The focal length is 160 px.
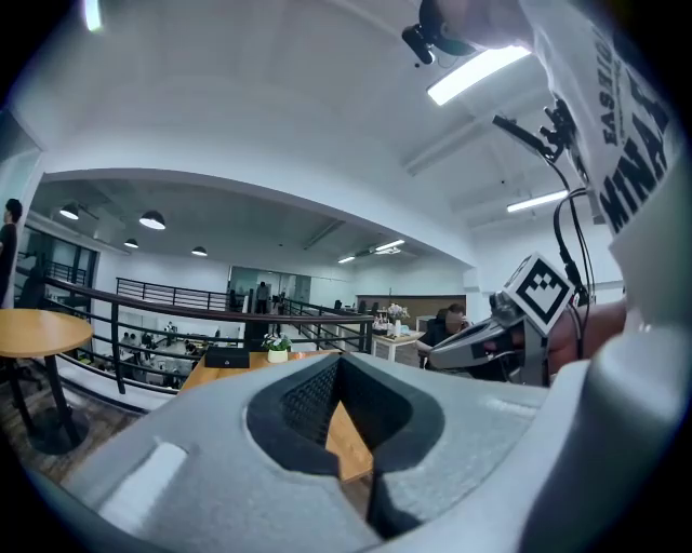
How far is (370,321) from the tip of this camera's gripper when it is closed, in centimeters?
184.0

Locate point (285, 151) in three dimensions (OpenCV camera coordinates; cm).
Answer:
(-63.1, -135.9, 151.4)

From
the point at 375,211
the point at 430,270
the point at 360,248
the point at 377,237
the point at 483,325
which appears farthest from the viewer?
the point at 360,248

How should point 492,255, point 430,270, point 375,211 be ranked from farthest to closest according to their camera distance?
point 430,270 → point 492,255 → point 375,211

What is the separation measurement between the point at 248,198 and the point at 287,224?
5.422 ft

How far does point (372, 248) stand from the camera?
5394 mm

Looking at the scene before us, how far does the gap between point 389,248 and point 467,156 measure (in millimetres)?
3340

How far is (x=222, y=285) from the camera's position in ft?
18.810

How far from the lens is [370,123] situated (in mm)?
1911

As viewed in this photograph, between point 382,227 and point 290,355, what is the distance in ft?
5.978

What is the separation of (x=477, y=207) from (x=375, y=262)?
13.943 ft

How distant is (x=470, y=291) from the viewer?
3.821 m

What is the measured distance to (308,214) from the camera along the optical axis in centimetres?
460.3

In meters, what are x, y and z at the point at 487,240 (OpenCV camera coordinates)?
(3.895, -0.909, 3.539)

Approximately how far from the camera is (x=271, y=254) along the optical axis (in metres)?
6.276

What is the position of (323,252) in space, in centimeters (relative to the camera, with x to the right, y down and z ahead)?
(-83.2, -94.2, 702.3)

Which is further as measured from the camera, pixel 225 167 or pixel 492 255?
pixel 492 255

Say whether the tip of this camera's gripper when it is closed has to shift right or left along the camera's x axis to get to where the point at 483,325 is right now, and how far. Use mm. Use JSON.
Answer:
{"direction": "right", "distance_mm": 186}

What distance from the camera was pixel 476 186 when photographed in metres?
2.615

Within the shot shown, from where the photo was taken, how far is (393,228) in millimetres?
2147

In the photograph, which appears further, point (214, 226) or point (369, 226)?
point (214, 226)

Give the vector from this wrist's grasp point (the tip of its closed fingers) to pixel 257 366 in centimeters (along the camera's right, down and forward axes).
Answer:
(-50.9, 49.6, 71.5)

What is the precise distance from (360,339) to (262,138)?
2.638 meters

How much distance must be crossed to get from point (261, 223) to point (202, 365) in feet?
17.618

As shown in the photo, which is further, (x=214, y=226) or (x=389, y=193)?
(x=214, y=226)

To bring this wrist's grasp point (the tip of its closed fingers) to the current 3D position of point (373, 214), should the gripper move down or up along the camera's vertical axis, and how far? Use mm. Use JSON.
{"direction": "up", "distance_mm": 813}

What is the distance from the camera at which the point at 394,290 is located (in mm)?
5970
